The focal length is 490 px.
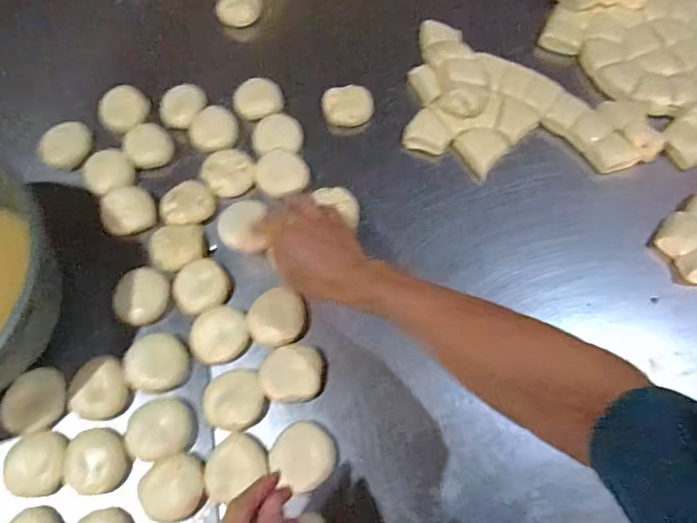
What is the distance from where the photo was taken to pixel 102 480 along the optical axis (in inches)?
18.94

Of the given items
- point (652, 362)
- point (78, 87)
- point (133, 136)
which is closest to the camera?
point (652, 362)

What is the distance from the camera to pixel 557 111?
66.5 cm

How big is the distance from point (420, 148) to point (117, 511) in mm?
531

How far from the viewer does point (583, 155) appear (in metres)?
0.66

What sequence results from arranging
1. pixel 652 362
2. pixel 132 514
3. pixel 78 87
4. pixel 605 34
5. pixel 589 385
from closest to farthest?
1. pixel 589 385
2. pixel 132 514
3. pixel 652 362
4. pixel 605 34
5. pixel 78 87

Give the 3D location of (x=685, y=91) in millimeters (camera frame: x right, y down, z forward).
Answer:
(464, -234, 699)

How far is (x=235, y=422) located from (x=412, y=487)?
0.19 m

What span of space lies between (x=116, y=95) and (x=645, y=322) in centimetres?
73.0

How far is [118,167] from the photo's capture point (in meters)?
0.62

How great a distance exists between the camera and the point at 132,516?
485 millimetres

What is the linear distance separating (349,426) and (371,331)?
0.10 meters

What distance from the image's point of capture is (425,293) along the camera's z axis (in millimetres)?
404

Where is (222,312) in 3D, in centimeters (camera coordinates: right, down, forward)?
(-14.2, 5.8, 54.7)

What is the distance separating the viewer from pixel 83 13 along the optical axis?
0.81 meters

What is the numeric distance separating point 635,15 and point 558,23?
117mm

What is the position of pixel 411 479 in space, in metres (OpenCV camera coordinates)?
(0.064, 0.223, 0.503)

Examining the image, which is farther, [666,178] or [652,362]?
[666,178]

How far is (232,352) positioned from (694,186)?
1.984 ft

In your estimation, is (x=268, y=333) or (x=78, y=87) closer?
(x=268, y=333)

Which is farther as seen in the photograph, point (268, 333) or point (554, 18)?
point (554, 18)

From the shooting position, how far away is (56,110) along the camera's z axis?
827 millimetres

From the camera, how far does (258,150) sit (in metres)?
0.63
